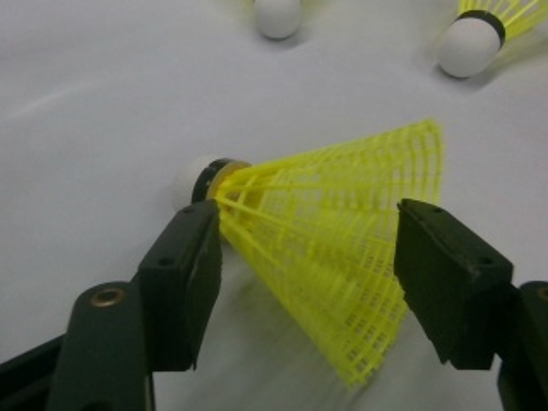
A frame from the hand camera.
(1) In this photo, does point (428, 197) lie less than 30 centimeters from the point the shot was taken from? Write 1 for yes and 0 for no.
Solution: 1
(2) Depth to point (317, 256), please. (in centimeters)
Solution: 11.6 centimeters
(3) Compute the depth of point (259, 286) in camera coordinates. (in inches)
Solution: 4.7 inches
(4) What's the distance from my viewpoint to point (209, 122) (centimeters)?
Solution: 16.9 centimeters
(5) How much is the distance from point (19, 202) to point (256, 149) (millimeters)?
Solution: 94 millimeters
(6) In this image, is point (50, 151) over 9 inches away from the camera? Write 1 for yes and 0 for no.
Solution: 0
